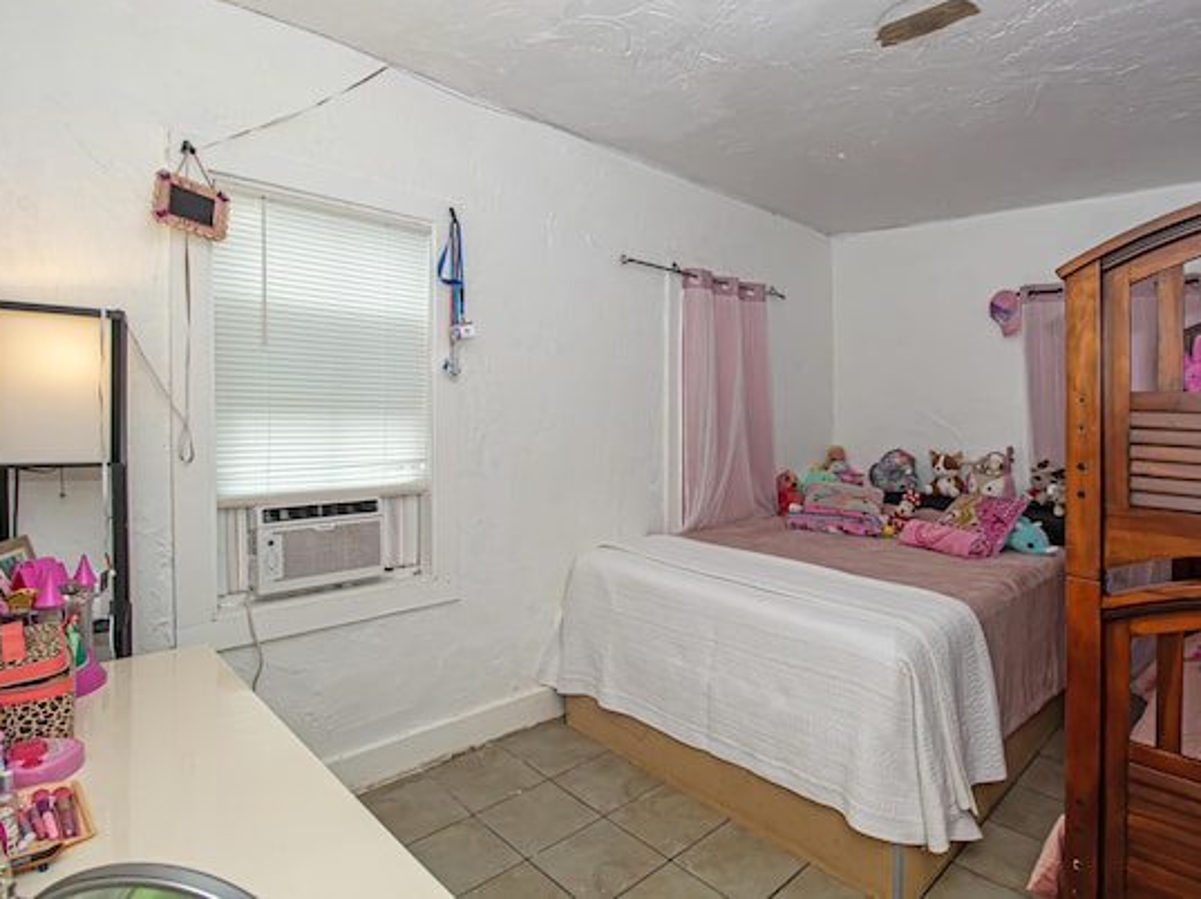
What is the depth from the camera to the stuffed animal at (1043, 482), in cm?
356.9
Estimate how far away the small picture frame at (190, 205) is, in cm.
191.4
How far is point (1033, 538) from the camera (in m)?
2.99
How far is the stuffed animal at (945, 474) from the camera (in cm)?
391.6
